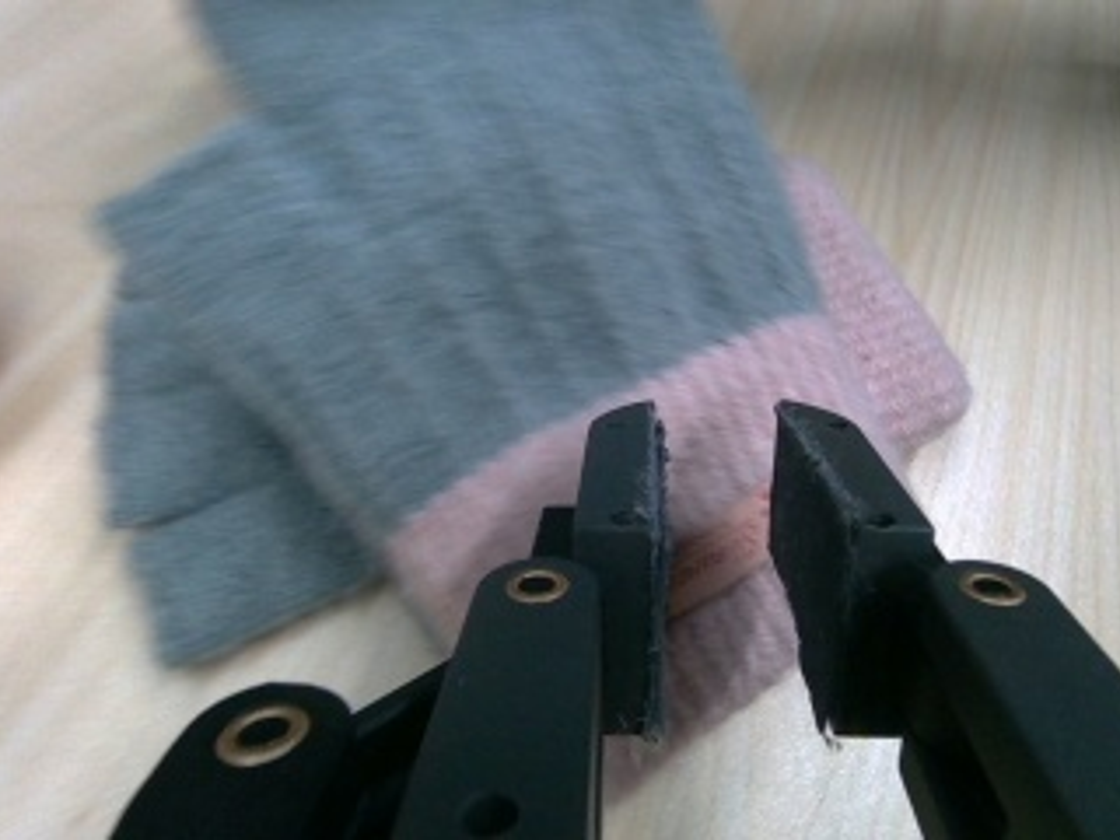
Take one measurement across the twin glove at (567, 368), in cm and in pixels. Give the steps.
True size: about 17.3 cm
Edge pixels: (111, 361), (965, 375)
Size in pixels = sqrt((965 - 111)^2 + (375 - 361)^2) = 854 px
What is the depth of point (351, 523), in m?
0.123
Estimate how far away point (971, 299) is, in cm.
19.3
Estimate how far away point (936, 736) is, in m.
0.070
